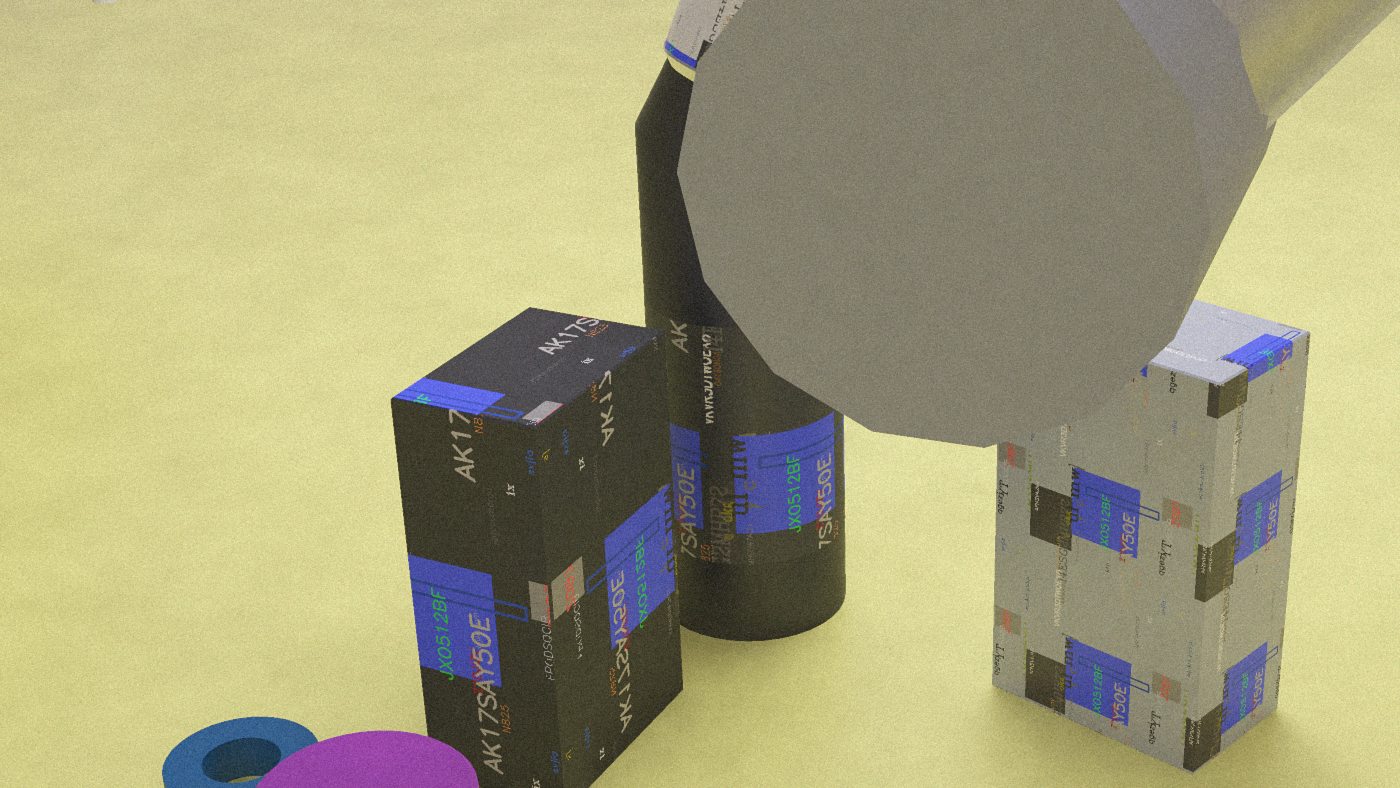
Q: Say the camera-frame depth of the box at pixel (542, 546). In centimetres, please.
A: about 79.8 cm
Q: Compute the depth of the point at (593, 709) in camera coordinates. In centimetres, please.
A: about 85.5 cm
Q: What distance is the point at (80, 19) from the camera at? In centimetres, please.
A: about 205.2 cm
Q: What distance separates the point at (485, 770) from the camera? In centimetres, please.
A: about 86.2 cm
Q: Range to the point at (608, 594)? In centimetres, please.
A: about 85.0 cm
